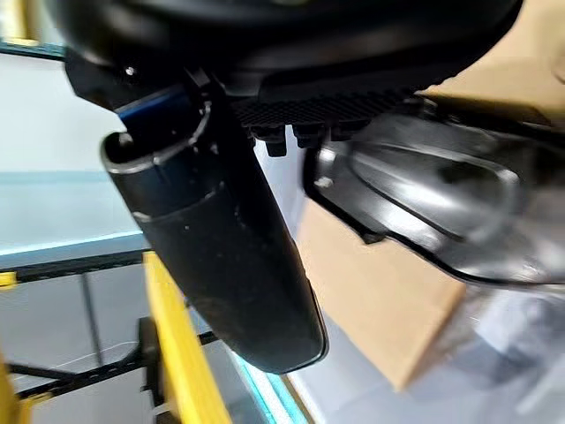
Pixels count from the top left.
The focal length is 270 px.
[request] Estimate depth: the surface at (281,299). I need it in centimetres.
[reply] 7.6
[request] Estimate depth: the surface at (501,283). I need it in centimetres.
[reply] 18.4
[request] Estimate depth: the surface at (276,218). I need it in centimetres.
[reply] 7.0
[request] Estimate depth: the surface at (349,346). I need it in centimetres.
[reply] 33.4
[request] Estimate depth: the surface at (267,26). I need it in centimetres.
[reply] 4.3
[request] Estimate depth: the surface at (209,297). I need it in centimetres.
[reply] 7.2
